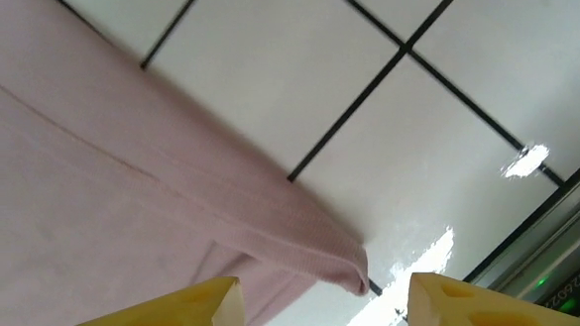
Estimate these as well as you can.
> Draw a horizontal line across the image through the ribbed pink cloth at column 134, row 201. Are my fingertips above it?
no
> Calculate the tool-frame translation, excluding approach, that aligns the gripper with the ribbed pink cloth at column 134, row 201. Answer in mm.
left by 104; down by 49
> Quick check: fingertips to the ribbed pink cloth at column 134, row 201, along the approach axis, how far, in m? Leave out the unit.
0.115
